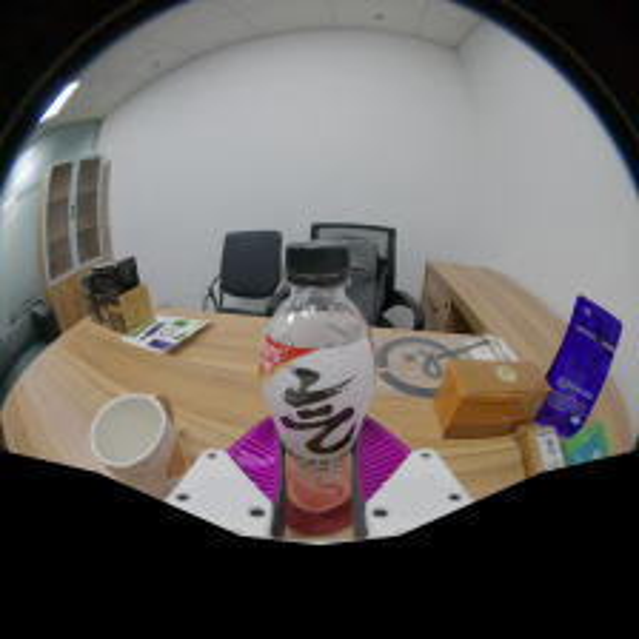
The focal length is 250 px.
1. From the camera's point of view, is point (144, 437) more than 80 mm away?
yes
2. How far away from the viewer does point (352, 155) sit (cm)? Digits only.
124.6
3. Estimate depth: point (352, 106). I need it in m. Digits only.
1.102
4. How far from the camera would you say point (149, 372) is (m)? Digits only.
0.348
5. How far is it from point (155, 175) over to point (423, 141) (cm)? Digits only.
202.0
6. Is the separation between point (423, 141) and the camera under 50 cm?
no
